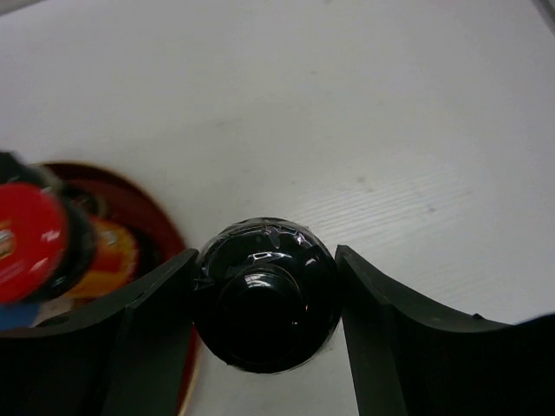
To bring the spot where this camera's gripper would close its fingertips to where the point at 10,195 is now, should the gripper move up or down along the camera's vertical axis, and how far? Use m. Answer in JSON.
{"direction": "up", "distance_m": 0.028}

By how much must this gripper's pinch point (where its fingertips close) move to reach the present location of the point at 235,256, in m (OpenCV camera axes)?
(-0.010, -0.003, -0.029)

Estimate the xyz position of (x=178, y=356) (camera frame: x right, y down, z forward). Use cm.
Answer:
(-3.4, 5.0, 11.6)

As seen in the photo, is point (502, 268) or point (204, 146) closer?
point (502, 268)

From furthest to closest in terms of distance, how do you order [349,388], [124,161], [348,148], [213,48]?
[213,48] → [124,161] → [348,148] → [349,388]

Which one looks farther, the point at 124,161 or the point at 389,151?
the point at 124,161

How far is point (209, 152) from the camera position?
0.335 m

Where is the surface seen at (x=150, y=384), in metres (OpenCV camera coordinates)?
(-0.035, 0.047, 0.092)

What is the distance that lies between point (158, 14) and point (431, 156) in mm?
337

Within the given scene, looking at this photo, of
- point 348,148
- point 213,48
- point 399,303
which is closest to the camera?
point 399,303

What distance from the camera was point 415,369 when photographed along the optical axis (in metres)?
0.062

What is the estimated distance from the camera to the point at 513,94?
12.47 inches

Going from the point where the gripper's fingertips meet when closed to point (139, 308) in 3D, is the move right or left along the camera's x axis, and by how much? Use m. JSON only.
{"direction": "left", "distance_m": 0.030}

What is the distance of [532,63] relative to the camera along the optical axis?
323 millimetres

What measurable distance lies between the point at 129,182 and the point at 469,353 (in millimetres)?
308

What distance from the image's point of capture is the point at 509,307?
272 millimetres

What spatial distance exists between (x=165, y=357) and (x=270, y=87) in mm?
298

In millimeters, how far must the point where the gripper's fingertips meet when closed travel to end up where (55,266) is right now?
121

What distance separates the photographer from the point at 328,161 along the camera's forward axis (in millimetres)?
319

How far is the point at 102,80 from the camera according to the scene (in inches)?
14.62

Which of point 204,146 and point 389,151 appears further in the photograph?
point 204,146

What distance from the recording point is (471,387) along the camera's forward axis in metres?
0.050

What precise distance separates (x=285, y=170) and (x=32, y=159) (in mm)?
269

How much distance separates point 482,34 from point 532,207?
0.592 feet

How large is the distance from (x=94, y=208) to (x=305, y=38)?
0.270 meters

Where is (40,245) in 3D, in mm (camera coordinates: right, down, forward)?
(-127, 18, 179)

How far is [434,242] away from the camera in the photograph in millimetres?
291
